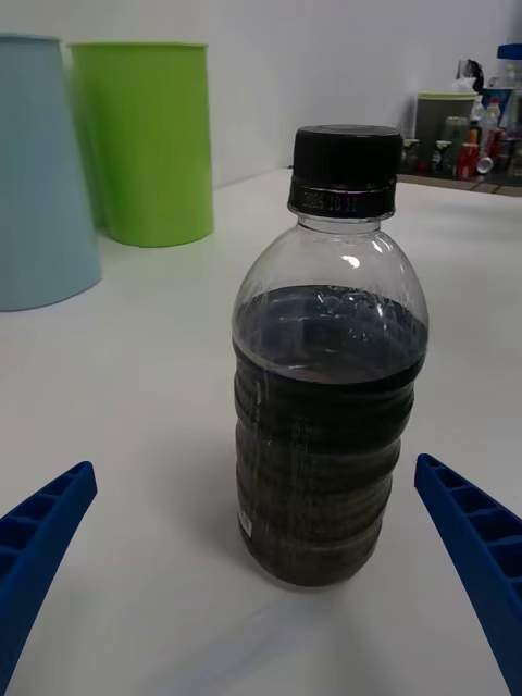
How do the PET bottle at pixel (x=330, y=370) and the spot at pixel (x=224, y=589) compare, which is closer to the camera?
The PET bottle at pixel (x=330, y=370)
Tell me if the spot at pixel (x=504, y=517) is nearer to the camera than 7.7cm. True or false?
False
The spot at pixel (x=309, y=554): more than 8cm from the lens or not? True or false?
True
